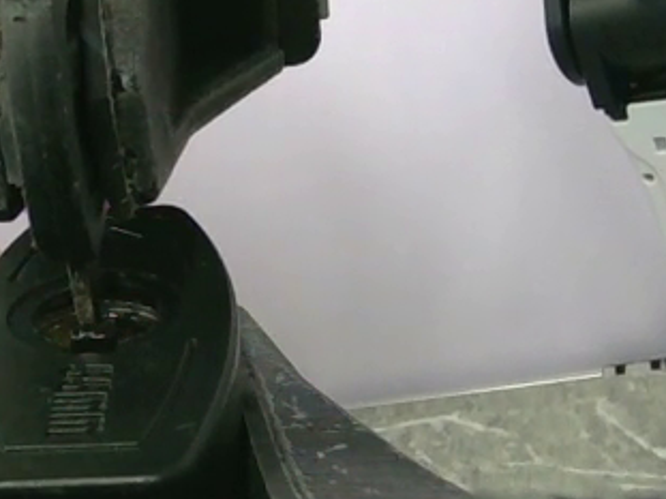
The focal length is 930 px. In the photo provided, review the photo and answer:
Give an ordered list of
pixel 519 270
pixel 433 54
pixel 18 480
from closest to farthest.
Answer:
pixel 18 480
pixel 433 54
pixel 519 270

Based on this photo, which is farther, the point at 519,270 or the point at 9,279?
the point at 519,270

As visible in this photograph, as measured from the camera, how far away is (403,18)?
0.819 m

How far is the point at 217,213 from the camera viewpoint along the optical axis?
0.958 metres

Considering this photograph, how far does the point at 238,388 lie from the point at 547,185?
2.602 feet

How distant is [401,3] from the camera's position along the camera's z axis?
813mm

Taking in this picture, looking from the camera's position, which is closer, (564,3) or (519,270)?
(564,3)

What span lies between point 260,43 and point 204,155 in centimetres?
78.5

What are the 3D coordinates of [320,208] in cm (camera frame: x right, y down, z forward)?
(-1.6, -4.1, 92.9)

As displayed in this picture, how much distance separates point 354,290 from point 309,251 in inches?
2.37

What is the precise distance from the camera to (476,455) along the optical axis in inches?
33.23

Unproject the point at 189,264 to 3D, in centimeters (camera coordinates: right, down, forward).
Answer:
(-1.7, 0.2, 11.0)

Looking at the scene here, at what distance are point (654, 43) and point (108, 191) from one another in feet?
1.354

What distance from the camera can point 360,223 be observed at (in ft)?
3.036

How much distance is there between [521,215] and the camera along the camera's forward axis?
886 mm

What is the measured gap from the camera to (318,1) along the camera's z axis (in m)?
0.163

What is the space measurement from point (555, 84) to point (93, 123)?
0.770 meters

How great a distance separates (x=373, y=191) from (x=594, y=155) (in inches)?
7.69

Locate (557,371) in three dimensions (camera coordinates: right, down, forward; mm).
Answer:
(211, 117, 956)

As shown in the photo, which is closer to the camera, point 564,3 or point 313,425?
point 313,425

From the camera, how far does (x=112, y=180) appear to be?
0.091 metres

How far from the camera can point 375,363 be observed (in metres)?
1.003

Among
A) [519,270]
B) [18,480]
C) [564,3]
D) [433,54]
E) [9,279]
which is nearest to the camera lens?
[18,480]
